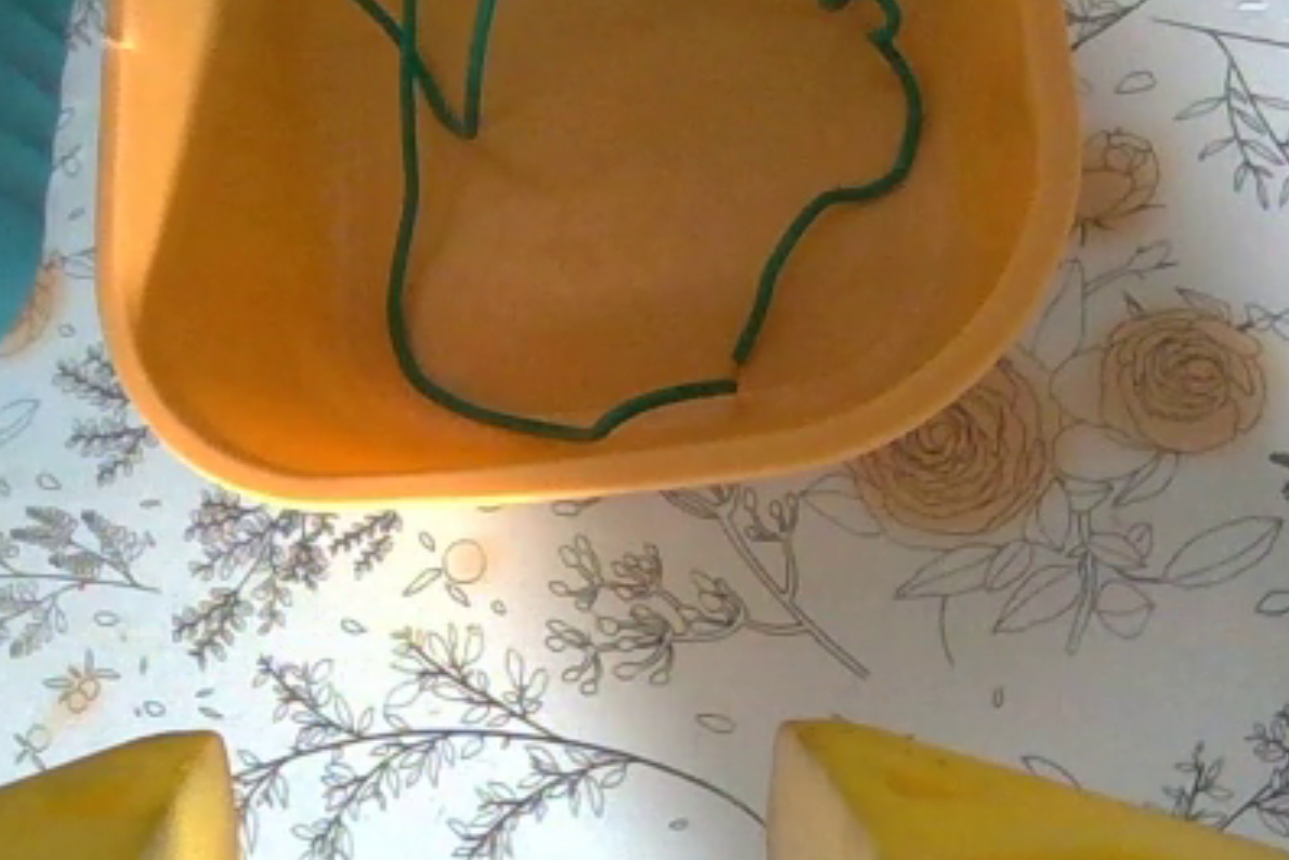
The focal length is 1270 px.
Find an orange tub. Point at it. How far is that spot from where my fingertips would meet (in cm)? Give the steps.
Where the fingertips would meet: pixel (502, 790), depth ≈ 9.3 cm
Orange tub: pixel (641, 212), depth ≈ 26.2 cm
Ahead = object depth − fingertip depth = 26.2 − 9.3 = 16.9 cm
Right of the fingertips ≈ 3.1 cm
Down from the fingertips ≈ -5.5 cm
Total distance = √(ahead² + right² + down²) = √(16.9² + 3.1² + (-5.5)²) = 18.0 cm
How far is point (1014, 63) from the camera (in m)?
0.19
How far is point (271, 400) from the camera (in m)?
0.25
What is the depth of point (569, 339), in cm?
26.1
